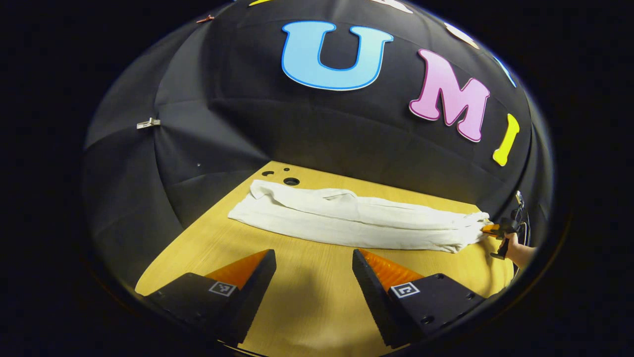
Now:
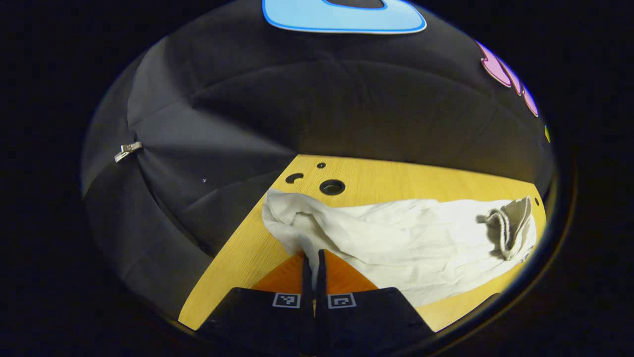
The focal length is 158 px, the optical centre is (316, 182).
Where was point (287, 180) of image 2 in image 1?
[262, 174]
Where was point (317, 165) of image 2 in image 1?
[283, 169]
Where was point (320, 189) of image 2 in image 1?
[283, 181]
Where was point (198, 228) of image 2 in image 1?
[180, 204]
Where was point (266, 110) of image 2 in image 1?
[260, 126]
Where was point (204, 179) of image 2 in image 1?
[198, 164]
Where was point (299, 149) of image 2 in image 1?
[273, 157]
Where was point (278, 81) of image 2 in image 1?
[274, 111]
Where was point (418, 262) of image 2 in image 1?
[335, 220]
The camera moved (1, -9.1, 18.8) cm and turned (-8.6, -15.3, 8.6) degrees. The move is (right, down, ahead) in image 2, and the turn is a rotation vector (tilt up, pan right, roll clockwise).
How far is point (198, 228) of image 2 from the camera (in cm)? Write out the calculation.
Match in image 1: (180, 204)
Lens distortion: too large to triangulate
Depth by eye ≈ 41.9 cm
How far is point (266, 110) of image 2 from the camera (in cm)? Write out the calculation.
Match in image 1: (260, 126)
Lens distortion: too large to triangulate
Depth by eye ≈ 28.5 cm
